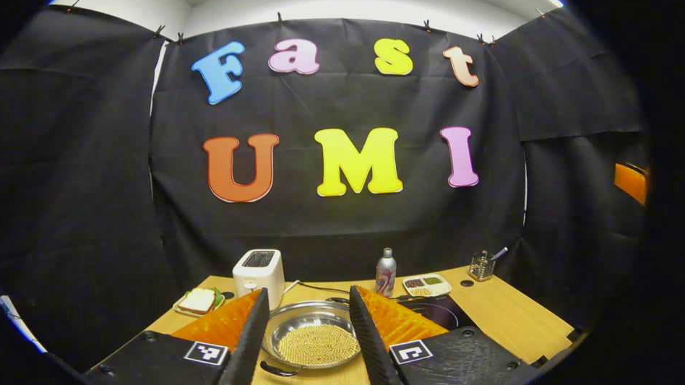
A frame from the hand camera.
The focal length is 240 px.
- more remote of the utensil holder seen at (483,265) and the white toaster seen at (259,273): The utensil holder
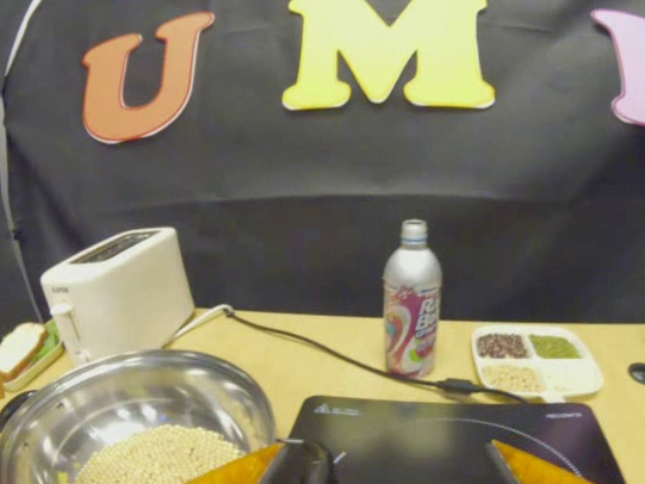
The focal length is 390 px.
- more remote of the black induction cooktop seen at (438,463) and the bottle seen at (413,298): The bottle
